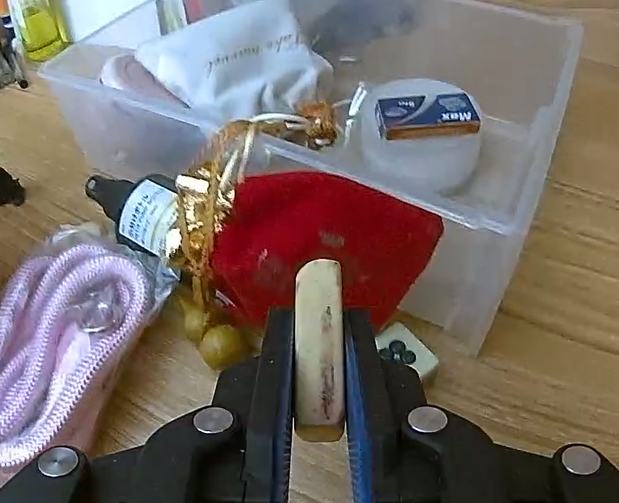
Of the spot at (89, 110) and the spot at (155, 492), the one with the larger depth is the spot at (89, 110).
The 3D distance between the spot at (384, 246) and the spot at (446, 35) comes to 6.8 inches.
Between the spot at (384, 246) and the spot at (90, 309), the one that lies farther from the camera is the spot at (90, 309).
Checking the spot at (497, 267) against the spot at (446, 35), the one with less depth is the spot at (497, 267).
